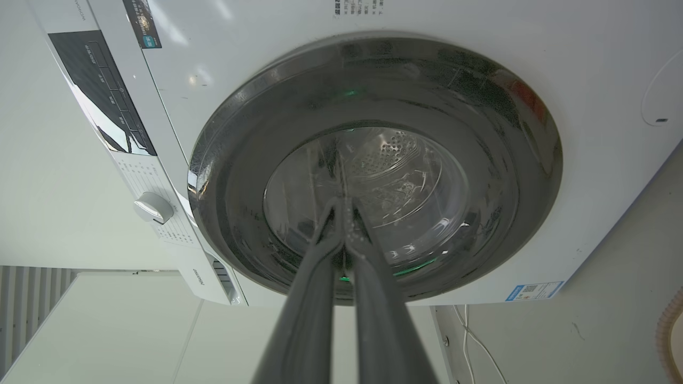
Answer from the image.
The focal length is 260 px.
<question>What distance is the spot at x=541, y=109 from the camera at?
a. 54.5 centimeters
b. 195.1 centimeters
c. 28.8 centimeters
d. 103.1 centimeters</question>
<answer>c. 28.8 centimeters</answer>
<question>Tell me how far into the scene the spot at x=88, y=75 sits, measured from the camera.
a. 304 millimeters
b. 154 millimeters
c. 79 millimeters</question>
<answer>a. 304 millimeters</answer>
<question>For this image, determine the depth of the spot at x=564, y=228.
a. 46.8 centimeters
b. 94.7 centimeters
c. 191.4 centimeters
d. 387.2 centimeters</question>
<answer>a. 46.8 centimeters</answer>
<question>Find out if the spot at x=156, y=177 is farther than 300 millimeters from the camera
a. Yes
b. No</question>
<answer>a. Yes</answer>
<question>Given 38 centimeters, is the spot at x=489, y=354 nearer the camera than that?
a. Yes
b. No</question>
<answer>b. No</answer>
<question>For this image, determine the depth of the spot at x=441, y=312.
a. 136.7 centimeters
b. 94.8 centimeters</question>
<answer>a. 136.7 centimeters</answer>
